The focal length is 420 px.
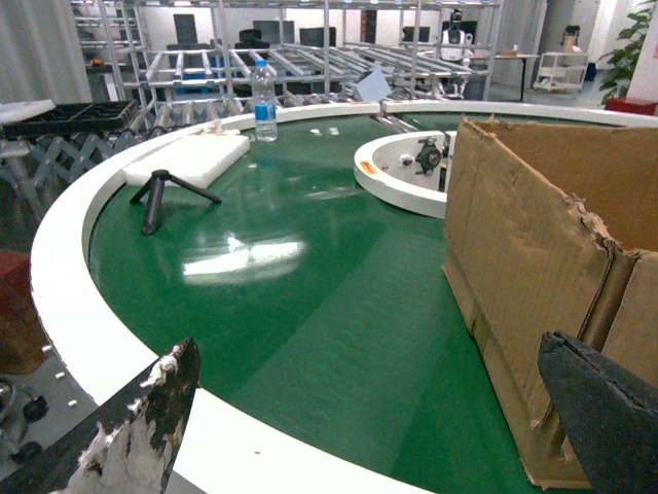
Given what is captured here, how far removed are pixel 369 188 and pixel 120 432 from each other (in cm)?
78.7

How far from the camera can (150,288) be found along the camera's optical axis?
541 mm

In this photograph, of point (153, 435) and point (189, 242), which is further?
point (189, 242)

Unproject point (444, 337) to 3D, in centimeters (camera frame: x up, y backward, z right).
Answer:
(-8.9, -45.3, 11.6)

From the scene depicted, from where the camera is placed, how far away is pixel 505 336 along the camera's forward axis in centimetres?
33.8

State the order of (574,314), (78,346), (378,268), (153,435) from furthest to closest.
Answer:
(378,268) → (78,346) → (574,314) → (153,435)

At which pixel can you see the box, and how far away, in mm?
(535,237), 291 mm

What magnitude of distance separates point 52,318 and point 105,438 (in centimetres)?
42.7

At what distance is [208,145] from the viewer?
103.5 cm

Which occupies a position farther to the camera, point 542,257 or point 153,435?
point 542,257

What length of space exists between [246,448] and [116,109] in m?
1.611

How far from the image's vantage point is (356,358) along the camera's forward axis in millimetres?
425

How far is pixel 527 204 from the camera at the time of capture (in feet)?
0.999

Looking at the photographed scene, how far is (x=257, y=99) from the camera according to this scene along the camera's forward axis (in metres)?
1.163

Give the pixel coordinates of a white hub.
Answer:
[406, 170]

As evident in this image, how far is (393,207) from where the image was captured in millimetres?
772

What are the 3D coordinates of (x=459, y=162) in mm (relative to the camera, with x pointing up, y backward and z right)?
(106, -463, 135)

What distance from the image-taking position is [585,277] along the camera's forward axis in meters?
0.225

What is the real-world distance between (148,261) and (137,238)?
9.1 centimetres
